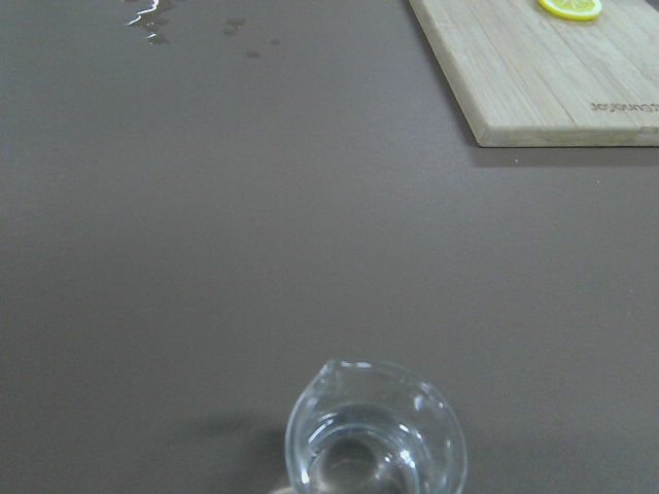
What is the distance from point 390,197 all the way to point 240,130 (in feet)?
0.364

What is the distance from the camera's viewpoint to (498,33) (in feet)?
1.313

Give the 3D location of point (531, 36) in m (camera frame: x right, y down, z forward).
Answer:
(0.170, -0.177, 0.402)

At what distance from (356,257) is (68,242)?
0.487ft

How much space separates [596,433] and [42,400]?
0.229 metres

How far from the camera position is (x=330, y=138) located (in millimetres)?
317

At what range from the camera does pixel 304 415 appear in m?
0.191

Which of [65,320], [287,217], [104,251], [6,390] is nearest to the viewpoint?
[6,390]

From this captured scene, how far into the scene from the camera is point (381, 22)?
43.4 centimetres

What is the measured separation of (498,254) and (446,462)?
11.9cm

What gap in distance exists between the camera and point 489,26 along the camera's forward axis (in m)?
0.408

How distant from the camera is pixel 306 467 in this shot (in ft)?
0.585

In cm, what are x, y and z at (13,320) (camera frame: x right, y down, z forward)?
(-14.2, 3.4, 21.2)

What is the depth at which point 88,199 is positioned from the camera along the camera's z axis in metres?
0.264

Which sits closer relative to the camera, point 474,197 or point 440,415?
point 440,415

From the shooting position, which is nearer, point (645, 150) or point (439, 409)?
point (439, 409)

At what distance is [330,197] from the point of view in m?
0.280

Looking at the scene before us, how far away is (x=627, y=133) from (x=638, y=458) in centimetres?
22.3

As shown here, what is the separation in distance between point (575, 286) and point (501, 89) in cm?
16.3

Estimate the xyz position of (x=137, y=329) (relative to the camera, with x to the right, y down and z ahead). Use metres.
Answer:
(-0.087, 0.038, 0.214)

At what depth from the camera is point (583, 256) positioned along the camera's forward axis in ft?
0.871

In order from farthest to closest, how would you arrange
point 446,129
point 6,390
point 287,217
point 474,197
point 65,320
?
point 446,129 → point 474,197 → point 287,217 → point 65,320 → point 6,390

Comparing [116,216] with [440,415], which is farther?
[116,216]
